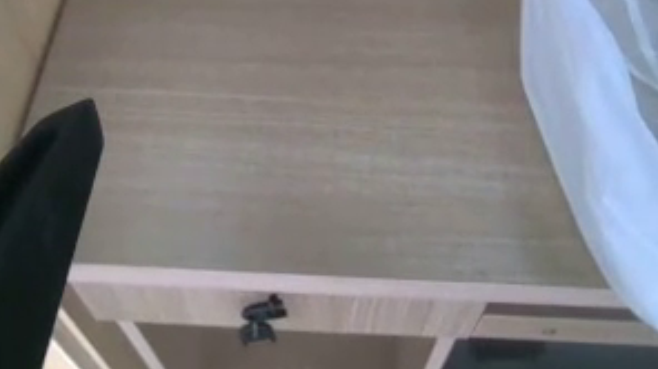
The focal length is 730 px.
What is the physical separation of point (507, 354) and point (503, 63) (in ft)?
2.322

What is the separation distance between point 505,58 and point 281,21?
0.159 metres

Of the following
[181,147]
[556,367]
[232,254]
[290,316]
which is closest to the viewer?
[232,254]

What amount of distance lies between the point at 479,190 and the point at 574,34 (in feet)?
0.363

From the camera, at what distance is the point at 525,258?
1.408ft

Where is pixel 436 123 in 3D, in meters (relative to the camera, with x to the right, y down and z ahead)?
(0.069, -0.039, 0.477)

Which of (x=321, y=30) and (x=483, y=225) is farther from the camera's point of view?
(x=321, y=30)

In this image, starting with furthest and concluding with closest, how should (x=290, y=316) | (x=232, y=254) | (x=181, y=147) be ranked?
(x=290, y=316), (x=181, y=147), (x=232, y=254)

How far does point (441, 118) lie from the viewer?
478mm

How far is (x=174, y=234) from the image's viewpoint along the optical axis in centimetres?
42.9

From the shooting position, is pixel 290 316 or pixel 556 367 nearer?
pixel 290 316

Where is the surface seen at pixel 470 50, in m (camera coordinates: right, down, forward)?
(0.097, -0.093, 0.509)

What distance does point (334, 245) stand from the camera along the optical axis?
42.9 centimetres

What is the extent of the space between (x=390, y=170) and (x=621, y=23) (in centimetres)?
20.9

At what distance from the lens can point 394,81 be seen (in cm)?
49.3

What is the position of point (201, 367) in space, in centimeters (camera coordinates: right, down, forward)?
(-16.3, 23.2, 93.5)

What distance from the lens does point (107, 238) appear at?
426mm

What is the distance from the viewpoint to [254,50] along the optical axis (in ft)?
1.648

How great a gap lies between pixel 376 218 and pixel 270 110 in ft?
0.338

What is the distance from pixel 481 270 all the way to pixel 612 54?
0.137 metres

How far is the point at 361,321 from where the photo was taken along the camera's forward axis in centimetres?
52.6

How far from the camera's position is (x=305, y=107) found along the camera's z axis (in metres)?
0.479
